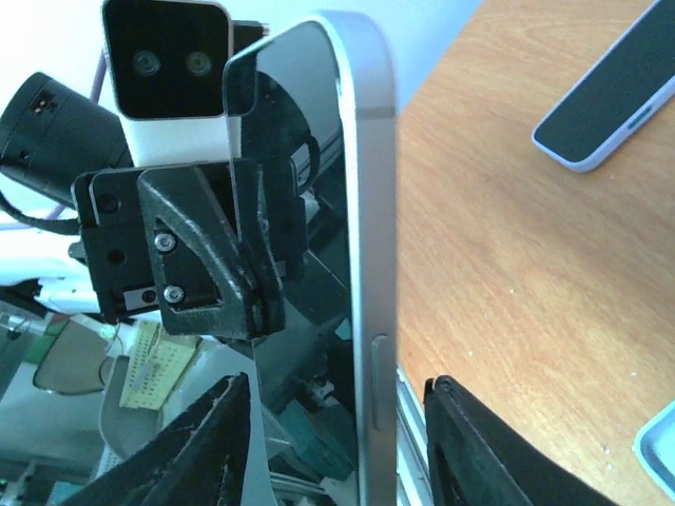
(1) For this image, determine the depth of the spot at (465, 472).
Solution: 72 millimetres
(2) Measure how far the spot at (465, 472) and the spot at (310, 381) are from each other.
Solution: 38 millimetres
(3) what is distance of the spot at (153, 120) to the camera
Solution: 157 millimetres
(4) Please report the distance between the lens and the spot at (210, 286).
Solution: 163 millimetres
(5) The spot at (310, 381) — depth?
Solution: 95 millimetres
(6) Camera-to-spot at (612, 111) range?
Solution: 313 millimetres
